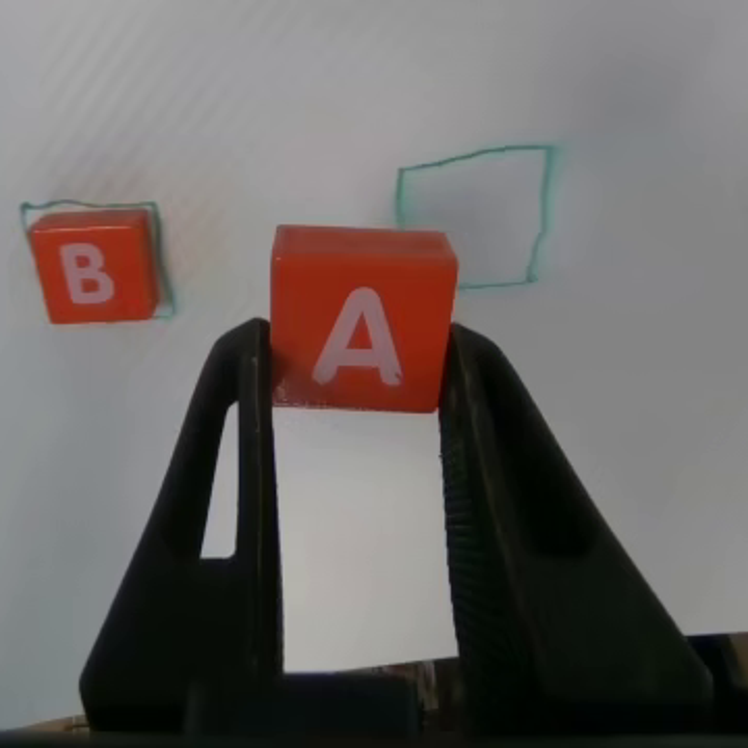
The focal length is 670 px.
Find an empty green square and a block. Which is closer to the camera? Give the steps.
Empty green square: pixel (472, 212), depth ~ 19.3 cm
Block: pixel (360, 316), depth ~ 11.2 cm
Compare the depths: 11.2 < 19.3
Closer: block
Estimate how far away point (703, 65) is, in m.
0.173
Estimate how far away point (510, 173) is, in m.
0.187
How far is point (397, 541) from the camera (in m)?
0.252
